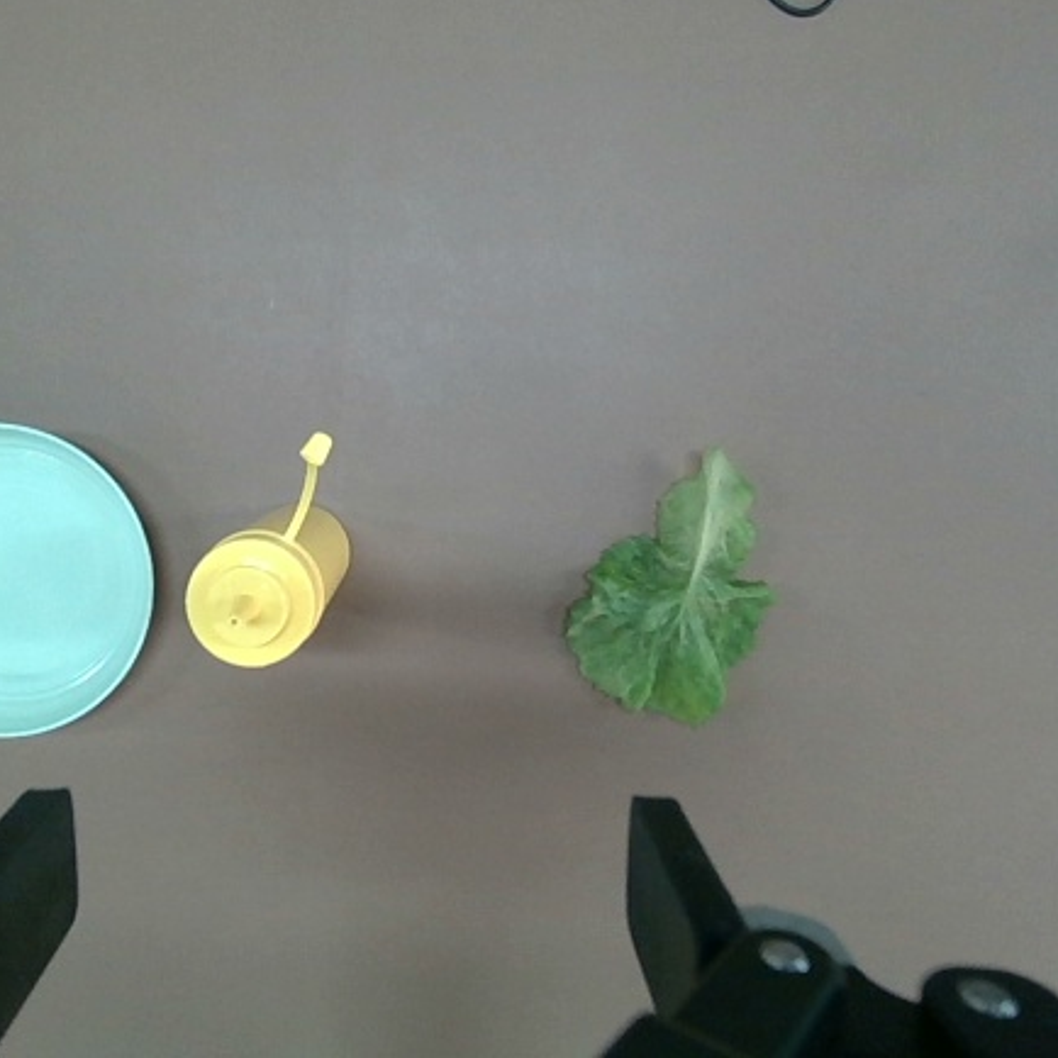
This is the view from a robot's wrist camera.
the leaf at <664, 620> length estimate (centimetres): 16.2
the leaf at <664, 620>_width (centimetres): 10.6
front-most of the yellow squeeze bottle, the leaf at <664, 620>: yellow squeeze bottle
